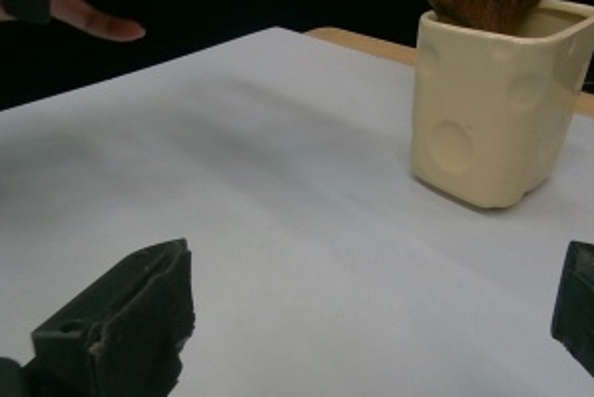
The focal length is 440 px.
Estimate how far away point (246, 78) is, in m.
0.481
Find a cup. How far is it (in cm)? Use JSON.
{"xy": [495, 106], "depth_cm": 23.2}
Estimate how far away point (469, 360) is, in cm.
20.3
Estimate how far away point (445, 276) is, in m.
0.244
